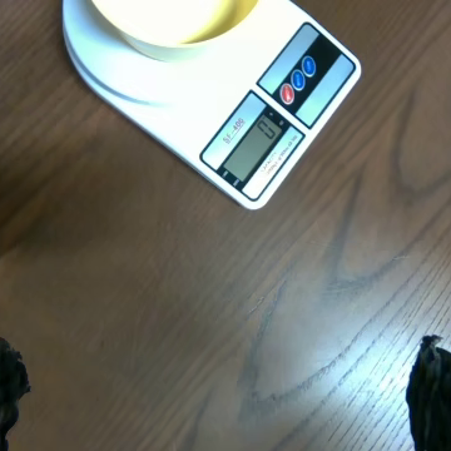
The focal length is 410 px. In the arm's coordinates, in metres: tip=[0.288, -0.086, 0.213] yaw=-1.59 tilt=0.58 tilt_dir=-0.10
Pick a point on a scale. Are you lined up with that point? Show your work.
Scale: at (234, 105)
Where the gripper would land: (203, 304)
Error right in the image ≈ 0.021 m
Error up in the image ≈ 0.149 m
Image right, in the arm's axes = (cos(yaw), sin(yaw)) = (cos(-1.59), sin(-1.59)) = (-0.019, -1.000)
Image up, in the arm's axes = (-sin(yaw), cos(yaw)) = (1.000, -0.019)
Move = error right · image right + error up · image up = 0.021 · (-0.019, -1.000) + 0.149 · (1.000, -0.019) = (0.149, -0.024) m
New position = tip + move = (0.288, -0.086) + (0.149, -0.024) = (0.437, -0.110) m
Length of the move = √(0.149² + (-0.024)²) = 0.151 m
Lined up (within 0.02 m)? 0.151 ≥ 0.02, so no
